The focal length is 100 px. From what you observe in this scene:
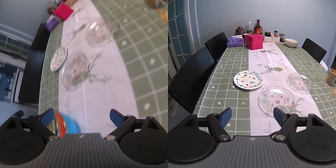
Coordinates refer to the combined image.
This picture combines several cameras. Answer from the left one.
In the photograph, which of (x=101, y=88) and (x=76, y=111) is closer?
(x=101, y=88)

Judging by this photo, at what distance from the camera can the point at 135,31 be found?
236 millimetres

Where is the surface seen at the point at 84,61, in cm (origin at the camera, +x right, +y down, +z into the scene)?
(0.1, -8.4, 35.6)

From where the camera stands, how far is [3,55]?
55.47 inches

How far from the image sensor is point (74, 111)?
320mm

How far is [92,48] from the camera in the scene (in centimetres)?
34.7

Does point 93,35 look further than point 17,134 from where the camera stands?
Yes

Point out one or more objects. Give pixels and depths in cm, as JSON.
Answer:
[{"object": "nested bowls", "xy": [65, 125], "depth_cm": 23.2}]

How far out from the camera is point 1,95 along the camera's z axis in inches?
63.25

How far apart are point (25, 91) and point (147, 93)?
0.640 meters

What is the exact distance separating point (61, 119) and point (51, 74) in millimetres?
346

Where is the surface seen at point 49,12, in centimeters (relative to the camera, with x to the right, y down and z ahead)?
(-35.3, -75.4, 75.8)

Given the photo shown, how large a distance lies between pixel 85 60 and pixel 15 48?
5.976 feet

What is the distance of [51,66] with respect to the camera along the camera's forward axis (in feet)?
1.708

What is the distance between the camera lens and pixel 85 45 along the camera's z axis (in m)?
0.382

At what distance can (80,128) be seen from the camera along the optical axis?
28.2cm

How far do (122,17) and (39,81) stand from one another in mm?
614

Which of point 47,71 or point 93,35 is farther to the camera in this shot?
point 47,71
